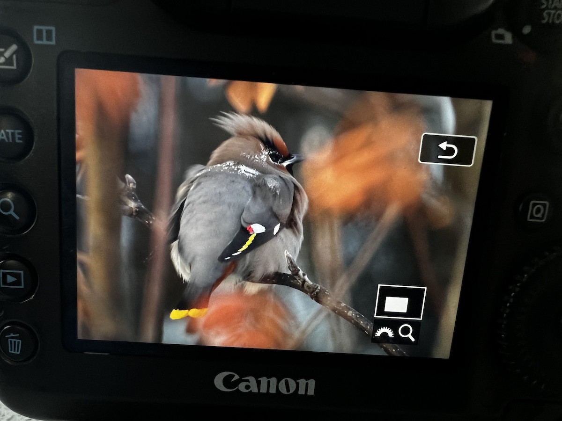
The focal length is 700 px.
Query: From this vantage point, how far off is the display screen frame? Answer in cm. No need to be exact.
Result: 11
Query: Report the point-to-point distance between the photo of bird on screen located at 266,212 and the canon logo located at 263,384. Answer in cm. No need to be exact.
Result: 3
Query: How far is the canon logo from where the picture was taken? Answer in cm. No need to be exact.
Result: 13
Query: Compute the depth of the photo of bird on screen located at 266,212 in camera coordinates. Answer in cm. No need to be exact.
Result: 12
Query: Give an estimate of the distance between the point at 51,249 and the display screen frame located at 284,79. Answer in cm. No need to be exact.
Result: 5
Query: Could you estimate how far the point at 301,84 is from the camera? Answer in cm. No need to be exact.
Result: 11
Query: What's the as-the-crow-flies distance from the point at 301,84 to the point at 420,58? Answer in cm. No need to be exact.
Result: 2
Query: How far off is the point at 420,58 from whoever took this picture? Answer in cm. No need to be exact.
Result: 11
